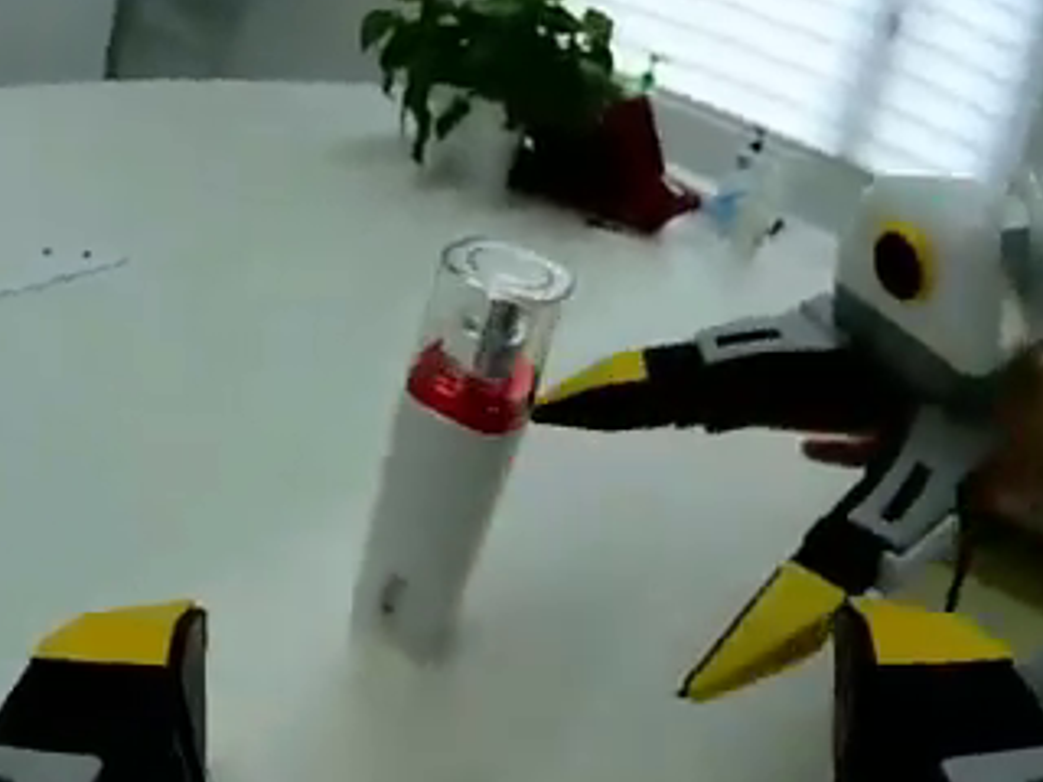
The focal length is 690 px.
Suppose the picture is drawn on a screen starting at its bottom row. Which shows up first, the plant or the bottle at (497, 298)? the bottle
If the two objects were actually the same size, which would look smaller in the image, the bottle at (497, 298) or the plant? the plant
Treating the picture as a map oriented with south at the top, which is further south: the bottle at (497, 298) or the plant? the plant
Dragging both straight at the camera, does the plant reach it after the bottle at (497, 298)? yes
